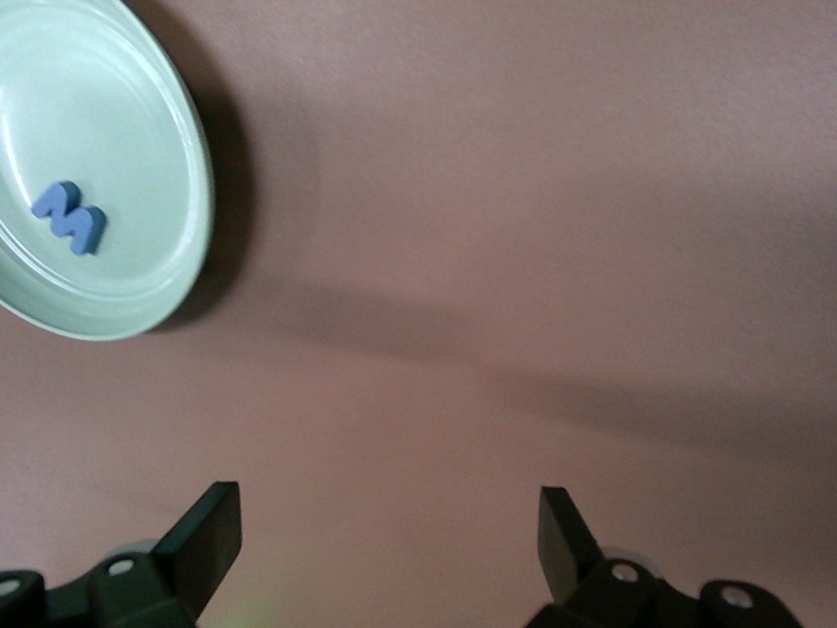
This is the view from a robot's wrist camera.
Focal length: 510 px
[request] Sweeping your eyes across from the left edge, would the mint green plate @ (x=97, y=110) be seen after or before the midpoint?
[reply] Before.
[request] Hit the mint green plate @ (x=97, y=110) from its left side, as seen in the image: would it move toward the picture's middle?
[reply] Yes.
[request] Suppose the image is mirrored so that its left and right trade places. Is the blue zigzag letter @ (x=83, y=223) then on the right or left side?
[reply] Right.
